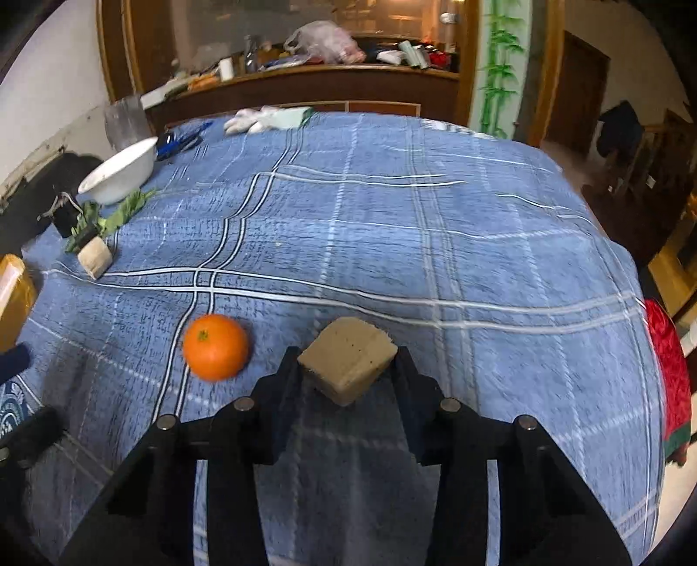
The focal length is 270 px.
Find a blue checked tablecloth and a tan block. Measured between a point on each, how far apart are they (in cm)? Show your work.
Blue checked tablecloth: at (392, 227), depth: about 19.8 cm
Tan block: at (349, 364), depth: about 10.2 cm
Difference in the image plane: about 8.3 cm
Depth difference = 19.8 - 10.2 = 9.6 cm
Distance = sqrt(difference in the image plane^2 + depth difference^2) = sqrt(8.3^2 + 9.6^2) = 12.7 cm
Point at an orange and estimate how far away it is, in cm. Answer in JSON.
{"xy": [216, 347], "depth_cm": 11.2}
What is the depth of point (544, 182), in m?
0.237
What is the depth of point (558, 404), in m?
0.104
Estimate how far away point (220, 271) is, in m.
0.173
